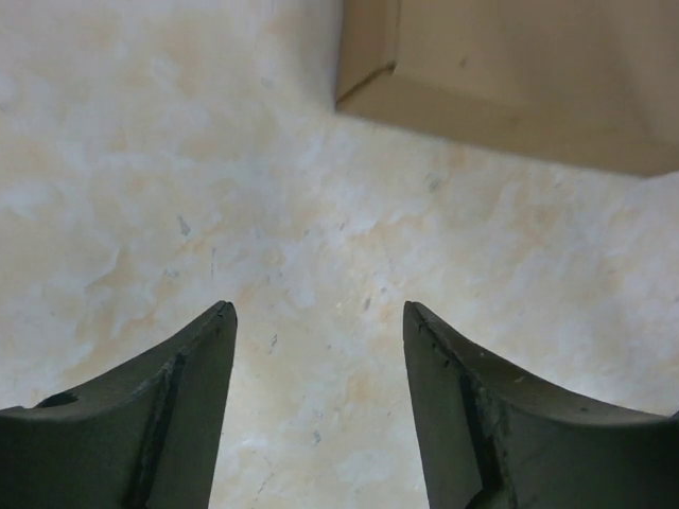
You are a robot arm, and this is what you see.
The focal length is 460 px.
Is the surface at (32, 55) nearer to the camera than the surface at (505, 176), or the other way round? surface at (32, 55)
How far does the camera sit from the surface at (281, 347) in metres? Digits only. 0.261
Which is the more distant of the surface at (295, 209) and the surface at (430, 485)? surface at (295, 209)
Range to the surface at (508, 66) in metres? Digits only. 0.235
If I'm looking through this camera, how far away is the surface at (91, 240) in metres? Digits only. 0.223
